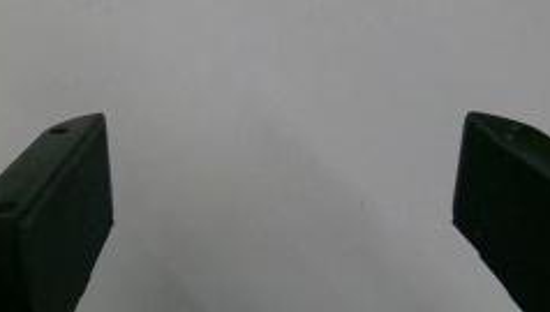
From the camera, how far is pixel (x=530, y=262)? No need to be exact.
83 millimetres
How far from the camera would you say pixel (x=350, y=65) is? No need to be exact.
215 millimetres
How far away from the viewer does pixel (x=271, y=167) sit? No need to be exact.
179 millimetres
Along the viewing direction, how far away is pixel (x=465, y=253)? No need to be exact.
198 millimetres
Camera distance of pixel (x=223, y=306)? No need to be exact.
153 millimetres
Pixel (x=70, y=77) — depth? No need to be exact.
162 millimetres
